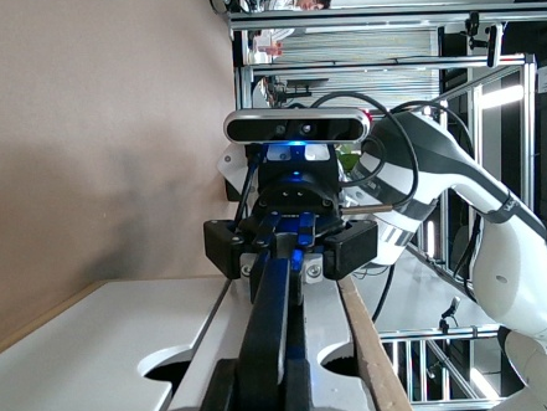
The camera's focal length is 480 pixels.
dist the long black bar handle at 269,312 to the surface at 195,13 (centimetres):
82.5
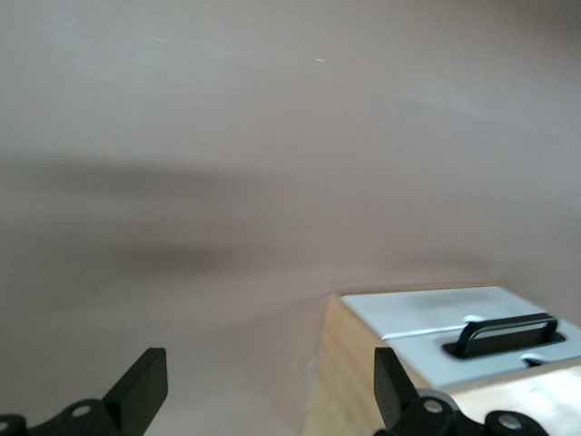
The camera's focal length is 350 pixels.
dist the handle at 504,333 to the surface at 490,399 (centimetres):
8.7
